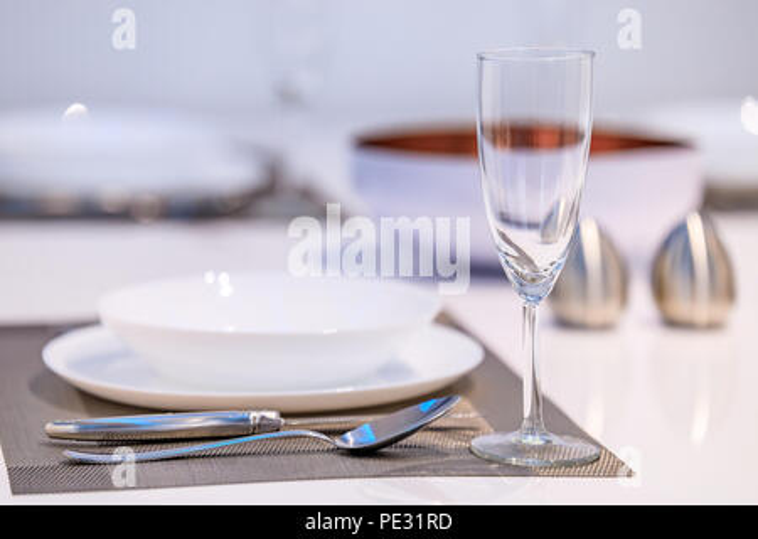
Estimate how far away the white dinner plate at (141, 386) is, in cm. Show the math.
Edges: (44, 361), (482, 361)
Real size across the line of sight ≈ 23.3 cm
Apparent size = 482 - 44 = 438 px
Focal length ≈ 2180 px
Distance from the camera = focal length · real size / apparent size = 2180 · 23.3 / 438 = 116.0 cm
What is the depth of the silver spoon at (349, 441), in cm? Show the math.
Edges: (70, 461), (454, 406)
Real size across the line of sight ≈ 18.9 cm
Apparent size = √((454 - 70)² + (461 - 406)²) = 388 px
Distance from the camera = focal length · real size / apparent size = 2180 · 18.9 / 388 = 106.2 cm
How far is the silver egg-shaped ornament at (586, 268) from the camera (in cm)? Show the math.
Edges: (588, 217), (588, 328)
Real size across the line of sight ≈ 7.0 cm
Apparent size = 328 - 217 = 111 px
Distance from the camera = focal length · real size / apparent size = 2180 · 7.0 / 111 = 137.5 cm
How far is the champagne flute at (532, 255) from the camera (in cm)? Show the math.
Edges: (535, 47), (535, 466)
Real size across the line of sight ≈ 20.0 cm
Apparent size = 466 - 47 = 419 px
Distance from the camera = focal length · real size / apparent size = 2180 · 20.0 / 419 = 104.1 cm
